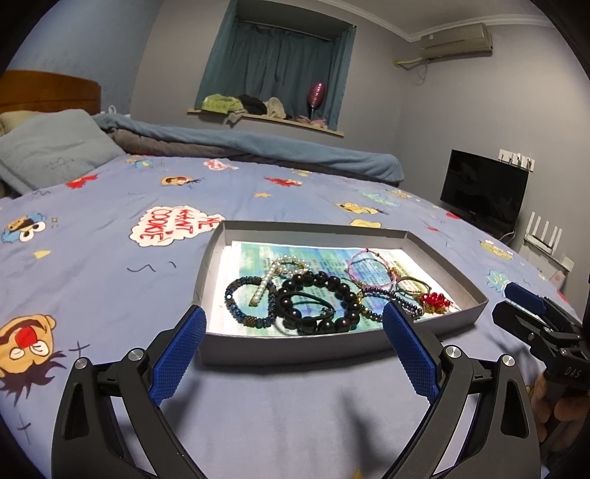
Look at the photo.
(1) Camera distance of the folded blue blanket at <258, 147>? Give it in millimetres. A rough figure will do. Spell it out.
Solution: one thousand forty-one millimetres
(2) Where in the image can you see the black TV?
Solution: <483, 188>
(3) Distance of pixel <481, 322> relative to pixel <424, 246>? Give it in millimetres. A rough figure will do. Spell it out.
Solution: one hundred forty-eight millimetres
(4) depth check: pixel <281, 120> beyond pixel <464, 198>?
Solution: yes
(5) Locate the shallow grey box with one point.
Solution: <295, 346>
